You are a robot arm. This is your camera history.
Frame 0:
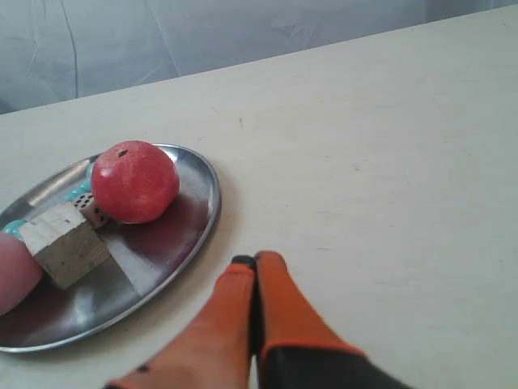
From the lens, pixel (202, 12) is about 75.1 centimetres away.
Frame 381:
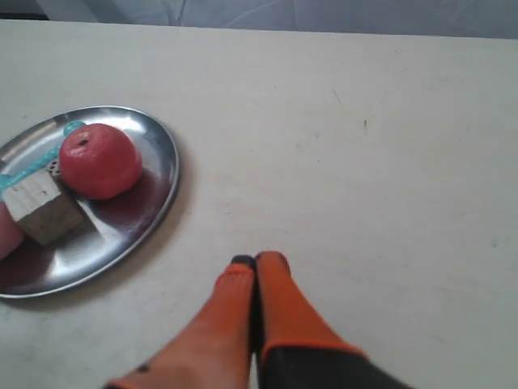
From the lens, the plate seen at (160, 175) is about 45.8 centimetres away.
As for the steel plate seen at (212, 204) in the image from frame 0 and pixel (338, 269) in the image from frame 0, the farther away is the steel plate seen at (212, 204) in the image from frame 0.
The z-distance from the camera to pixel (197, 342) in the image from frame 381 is 7.2 centimetres.
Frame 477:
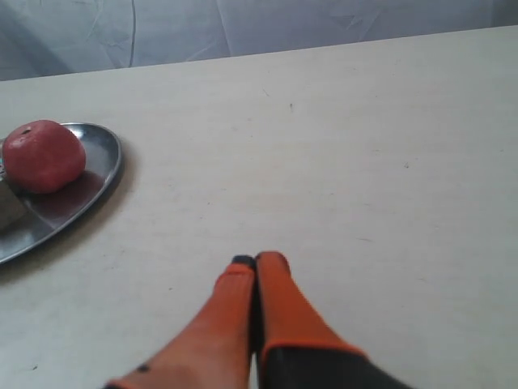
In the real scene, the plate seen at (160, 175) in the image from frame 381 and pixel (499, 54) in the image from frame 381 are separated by 45.3 centimetres, point to point.
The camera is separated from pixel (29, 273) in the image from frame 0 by 34.2 centimetres.
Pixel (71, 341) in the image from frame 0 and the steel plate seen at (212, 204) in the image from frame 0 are 16.9 centimetres apart.
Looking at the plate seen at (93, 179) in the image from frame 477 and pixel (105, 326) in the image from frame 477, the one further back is the plate seen at (93, 179) in the image from frame 477.
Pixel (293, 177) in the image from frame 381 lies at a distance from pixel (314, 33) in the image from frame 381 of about 27.7 centimetres.
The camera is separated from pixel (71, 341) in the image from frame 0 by 29.7 centimetres.
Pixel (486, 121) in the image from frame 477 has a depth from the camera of 43.4 centimetres.
